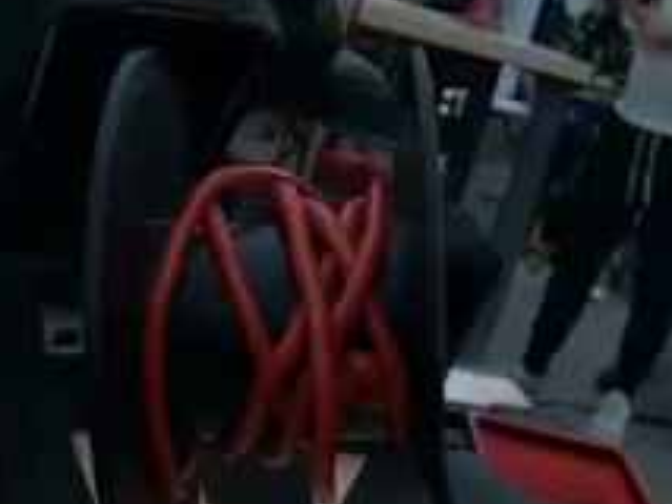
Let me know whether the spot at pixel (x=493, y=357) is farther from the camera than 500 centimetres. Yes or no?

no

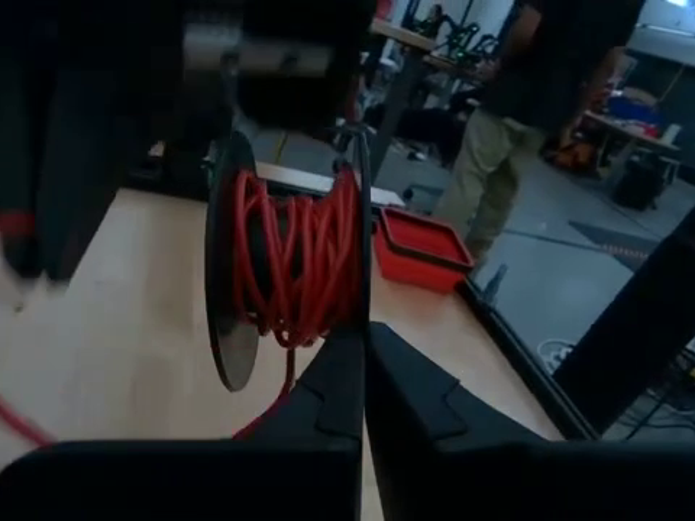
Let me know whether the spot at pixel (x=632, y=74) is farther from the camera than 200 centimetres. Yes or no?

yes

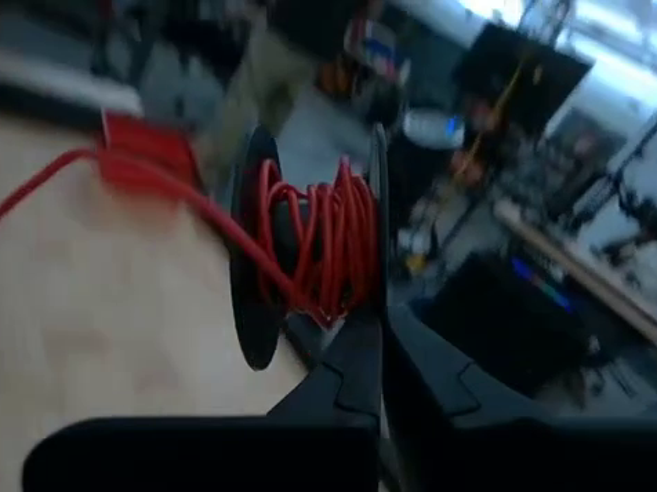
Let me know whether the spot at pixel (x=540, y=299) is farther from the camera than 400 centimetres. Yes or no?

no

